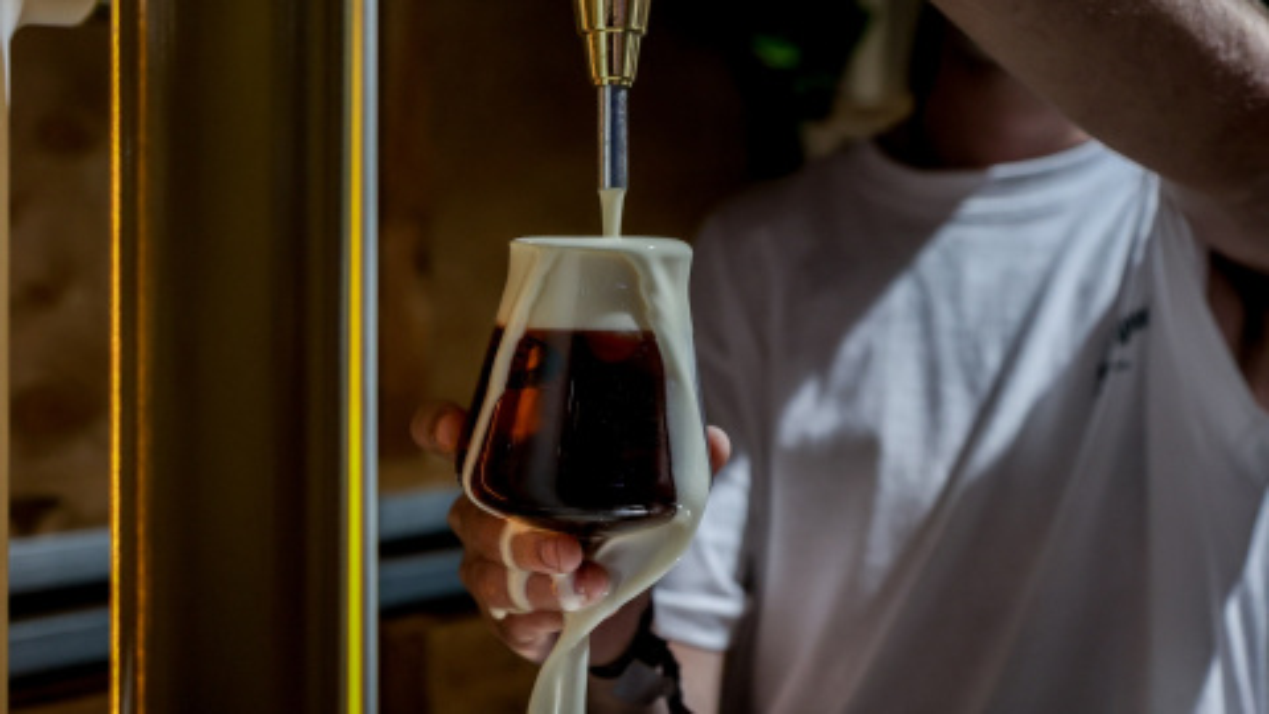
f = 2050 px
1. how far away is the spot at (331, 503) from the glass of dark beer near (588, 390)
149 mm
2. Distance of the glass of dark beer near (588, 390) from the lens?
763 mm
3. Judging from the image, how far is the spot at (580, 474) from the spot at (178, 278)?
179 mm
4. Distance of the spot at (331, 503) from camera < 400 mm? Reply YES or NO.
NO
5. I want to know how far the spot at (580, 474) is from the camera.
745 mm
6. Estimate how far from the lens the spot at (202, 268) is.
630 mm
